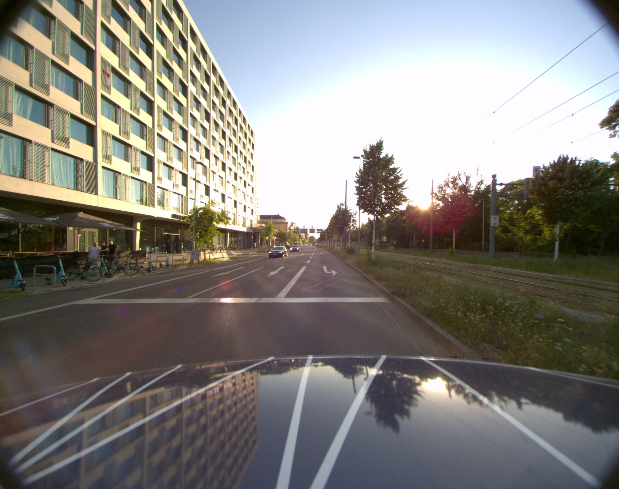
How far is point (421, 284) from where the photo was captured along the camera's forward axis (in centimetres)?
694

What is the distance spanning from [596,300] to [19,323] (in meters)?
15.1

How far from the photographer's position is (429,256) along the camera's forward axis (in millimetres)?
24117

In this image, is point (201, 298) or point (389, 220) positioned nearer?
point (201, 298)

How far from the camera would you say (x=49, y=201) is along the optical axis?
14253 mm

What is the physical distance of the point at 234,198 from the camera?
142ft

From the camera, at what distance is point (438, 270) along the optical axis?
12782 millimetres

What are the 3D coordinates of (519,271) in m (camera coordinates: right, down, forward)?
(12.37, 1.43, 12.90)

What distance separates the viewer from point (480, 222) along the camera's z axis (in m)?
36.0

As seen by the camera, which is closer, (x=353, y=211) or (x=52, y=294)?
(x=52, y=294)

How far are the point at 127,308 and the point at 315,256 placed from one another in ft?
73.1

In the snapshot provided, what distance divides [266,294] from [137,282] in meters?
7.76

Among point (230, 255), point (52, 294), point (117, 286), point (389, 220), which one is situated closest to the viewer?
point (52, 294)

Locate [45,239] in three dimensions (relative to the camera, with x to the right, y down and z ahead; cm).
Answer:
(-2667, -74, 2184)

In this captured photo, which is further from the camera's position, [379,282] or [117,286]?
[117,286]

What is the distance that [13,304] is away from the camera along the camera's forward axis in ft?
22.6

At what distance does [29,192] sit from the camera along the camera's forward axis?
41.7 ft

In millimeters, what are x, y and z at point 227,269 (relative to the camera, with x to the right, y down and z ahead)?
(-5879, 1614, 15395)

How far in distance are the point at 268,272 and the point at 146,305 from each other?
24.3ft

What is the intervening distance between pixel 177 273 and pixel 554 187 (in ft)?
76.2

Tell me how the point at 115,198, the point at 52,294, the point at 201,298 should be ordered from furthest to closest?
the point at 115,198, the point at 52,294, the point at 201,298

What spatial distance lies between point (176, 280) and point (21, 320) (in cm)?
576

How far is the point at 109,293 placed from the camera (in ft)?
27.1
